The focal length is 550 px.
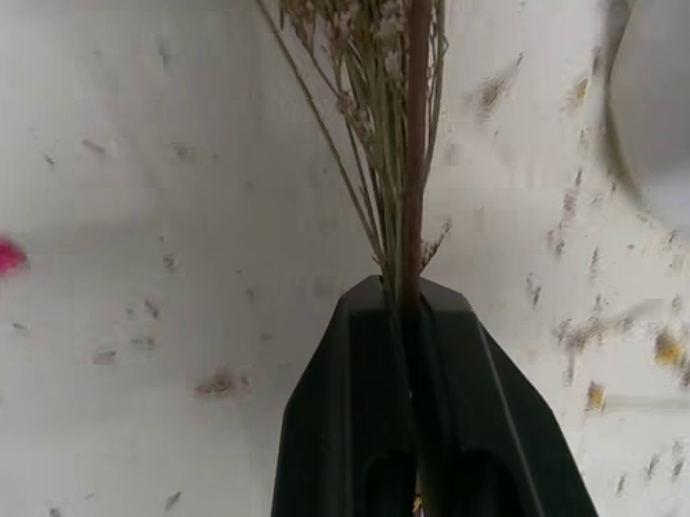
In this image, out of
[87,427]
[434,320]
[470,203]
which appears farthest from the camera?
[470,203]

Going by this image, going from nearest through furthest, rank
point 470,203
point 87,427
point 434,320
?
point 434,320 < point 87,427 < point 470,203

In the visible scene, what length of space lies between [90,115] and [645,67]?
116 mm

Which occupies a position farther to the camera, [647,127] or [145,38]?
[647,127]

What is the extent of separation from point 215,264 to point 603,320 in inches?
3.86

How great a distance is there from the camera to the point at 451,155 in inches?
4.75

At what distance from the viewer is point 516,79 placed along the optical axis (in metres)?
0.125

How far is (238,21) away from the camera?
10.2 centimetres

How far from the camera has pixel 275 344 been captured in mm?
111

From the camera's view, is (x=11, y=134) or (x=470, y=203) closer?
(x=11, y=134)

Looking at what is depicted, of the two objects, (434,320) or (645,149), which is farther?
(645,149)

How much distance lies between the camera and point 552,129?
12.9 centimetres

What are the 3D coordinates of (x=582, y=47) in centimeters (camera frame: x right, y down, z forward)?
(5.7, -5.1, 13.0)

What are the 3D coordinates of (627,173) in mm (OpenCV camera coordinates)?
(71, -21, 137)

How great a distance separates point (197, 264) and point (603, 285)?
100 mm

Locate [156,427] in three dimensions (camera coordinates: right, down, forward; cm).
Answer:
(-3.6, 3.3, 10.5)

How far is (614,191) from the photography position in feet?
0.448

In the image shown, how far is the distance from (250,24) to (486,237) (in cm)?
6.8

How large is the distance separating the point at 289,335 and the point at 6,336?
0.169 feet

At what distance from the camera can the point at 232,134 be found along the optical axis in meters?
0.105

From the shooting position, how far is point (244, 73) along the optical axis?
104 millimetres

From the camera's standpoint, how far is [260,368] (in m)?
0.110

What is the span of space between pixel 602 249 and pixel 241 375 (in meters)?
0.093
